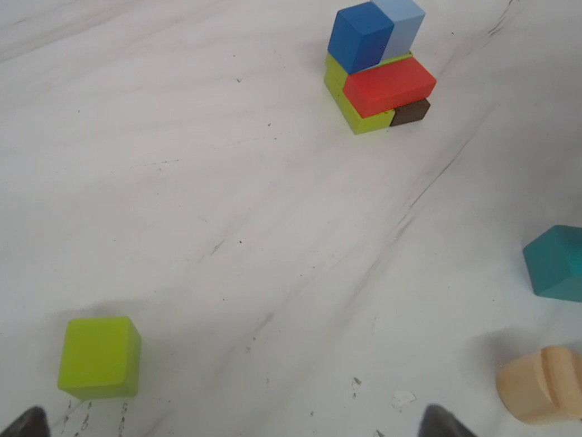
Input: If this shot were printed on clear film and looked at from the front, would the dark brown block located at (x=411, y=113) appear on the right or left of the teal block located at (x=575, y=272)?
Output: left
Input: Relative to the yellow-green block located at (x=101, y=351), is a leftward gripper move in the camera view a move toward or away from it?
Output: toward
Input: If you ran a tape measure from the lens to each object, which of the yellow-green block located at (x=101, y=351) or the dark brown block located at (x=411, y=113) would give the larger reading?
Output: the dark brown block
Input: Poking the dark brown block located at (x=411, y=113) so it drifts toward the yellow-green block located at (x=101, y=351): right or left side, as the camera sees it?
Output: right
